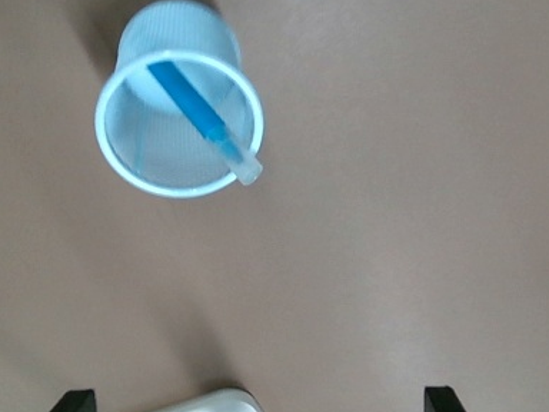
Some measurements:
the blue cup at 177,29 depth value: 11.7 inches
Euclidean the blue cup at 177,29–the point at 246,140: 2.8 inches
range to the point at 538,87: 16.2 inches
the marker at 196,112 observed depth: 12.4 inches
